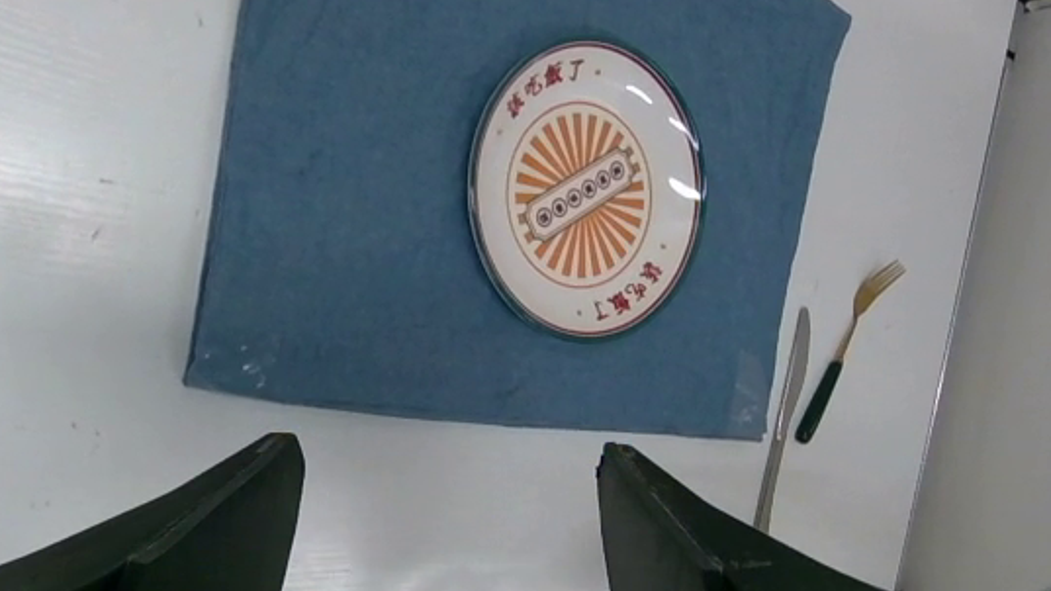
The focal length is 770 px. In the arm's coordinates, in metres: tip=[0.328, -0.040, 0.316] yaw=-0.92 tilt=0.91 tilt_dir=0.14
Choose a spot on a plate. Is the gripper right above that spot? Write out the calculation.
Plate: pixel (586, 151)
Where the gripper would land: (165, 339)
Error right in the picture ~ 0.272 m
Error up in the picture ~ 0.117 m
Picture right, in the arm's axes = (cos(yaw), sin(yaw)) = (cos(-0.92), sin(-0.92)) = (0.606, -0.796)
Picture up, in the arm's axes = (-sin(yaw), cos(yaw)) = (0.796, 0.606)
Move = error right * picture right + error up * picture up = 0.272 * (0.606, -0.796) + 0.117 * (0.796, 0.606) = (0.258, -0.146) m
New position = tip + move = (0.328, -0.040) + (0.258, -0.146) = (0.586, -0.186) m
Distance to move = sqrt(0.258**2 + (-0.146)**2) = 0.296 m
Lined up (within 0.02 m)? 0.296 >= 0.02, so no
